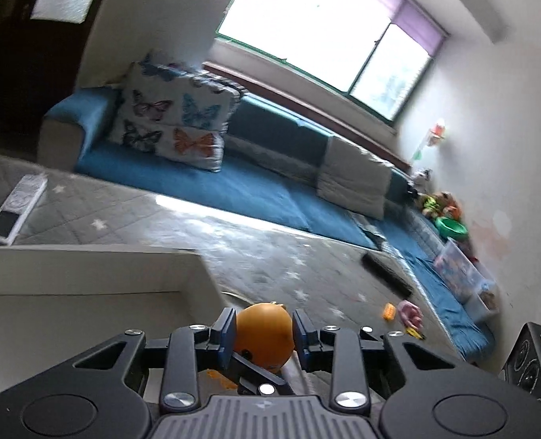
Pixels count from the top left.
Of the butterfly cushion at (x=177, y=124) and the blue sofa at (x=263, y=179), the more remote from the camera is the blue sofa.
Comparing the grey quilted star-patterned table at (x=272, y=244) with the open white box at (x=73, y=282), the nearer to the camera is the open white box.
The depth of the surface at (x=467, y=229) is 6.3 feet.
